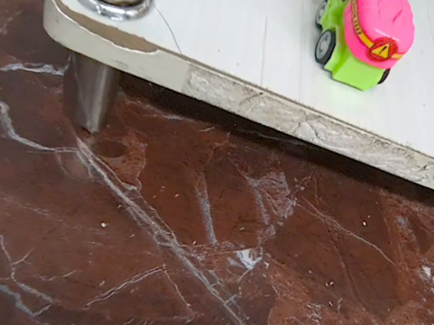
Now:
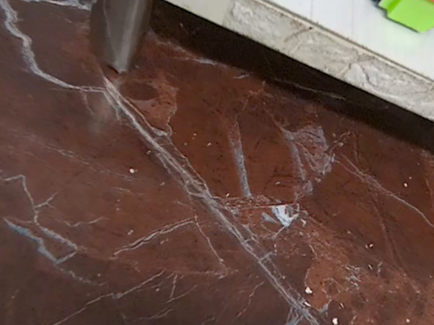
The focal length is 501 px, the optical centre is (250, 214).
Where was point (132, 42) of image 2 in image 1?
[102, 104]
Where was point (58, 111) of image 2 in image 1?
[33, 172]
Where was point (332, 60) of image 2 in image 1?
[283, 119]
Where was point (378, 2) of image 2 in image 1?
[323, 65]
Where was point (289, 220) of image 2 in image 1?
[252, 263]
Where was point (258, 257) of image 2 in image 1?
[224, 300]
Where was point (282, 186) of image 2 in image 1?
[246, 232]
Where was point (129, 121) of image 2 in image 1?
[101, 178]
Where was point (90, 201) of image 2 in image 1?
[64, 256]
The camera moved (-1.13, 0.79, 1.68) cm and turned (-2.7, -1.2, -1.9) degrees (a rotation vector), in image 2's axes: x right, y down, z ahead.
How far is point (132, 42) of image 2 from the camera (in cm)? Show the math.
Match in image 1: (102, 104)
Lens distortion: small, but non-square pixels can throw off triangulation
Estimated depth ≈ 20.2 cm
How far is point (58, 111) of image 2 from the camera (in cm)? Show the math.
Match in image 1: (33, 172)
Lens distortion: small, but non-square pixels can throw off triangulation
Estimated depth ≈ 19.3 cm
